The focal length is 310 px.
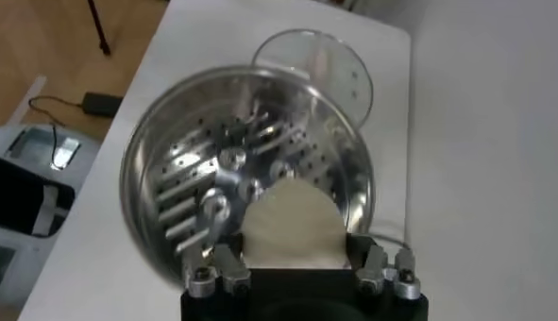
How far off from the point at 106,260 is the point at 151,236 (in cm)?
18.5

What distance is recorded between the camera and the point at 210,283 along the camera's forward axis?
145 millimetres

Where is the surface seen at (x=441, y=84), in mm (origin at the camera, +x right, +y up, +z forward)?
(323, 151, 623)

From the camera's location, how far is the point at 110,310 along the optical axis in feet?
1.52

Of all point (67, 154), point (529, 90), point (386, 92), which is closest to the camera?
point (529, 90)

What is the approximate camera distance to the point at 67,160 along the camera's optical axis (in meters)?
1.08

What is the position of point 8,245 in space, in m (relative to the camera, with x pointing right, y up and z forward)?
(-0.785, -0.248, 0.896)

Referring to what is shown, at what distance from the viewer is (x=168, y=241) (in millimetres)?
382

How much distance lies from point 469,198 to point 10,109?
166.7 centimetres

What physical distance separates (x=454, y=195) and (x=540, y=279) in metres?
0.19

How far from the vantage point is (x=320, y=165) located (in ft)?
1.49

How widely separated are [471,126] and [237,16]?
53.6cm

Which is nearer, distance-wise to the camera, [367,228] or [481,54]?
[367,228]

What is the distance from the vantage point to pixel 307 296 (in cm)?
14.6

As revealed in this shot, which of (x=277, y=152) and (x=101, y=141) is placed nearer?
(x=277, y=152)

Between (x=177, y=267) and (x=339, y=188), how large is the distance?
235 mm

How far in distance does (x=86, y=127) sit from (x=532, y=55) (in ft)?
4.83

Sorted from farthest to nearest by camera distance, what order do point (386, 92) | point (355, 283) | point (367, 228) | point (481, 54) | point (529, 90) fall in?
point (386, 92) > point (481, 54) > point (529, 90) > point (367, 228) > point (355, 283)

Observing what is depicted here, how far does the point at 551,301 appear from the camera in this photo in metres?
0.29

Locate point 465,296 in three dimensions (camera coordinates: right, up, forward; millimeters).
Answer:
(246, -180, 404)

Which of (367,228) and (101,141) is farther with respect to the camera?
(101,141)

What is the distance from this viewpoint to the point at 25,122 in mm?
1298

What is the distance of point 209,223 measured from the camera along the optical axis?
39.9 centimetres
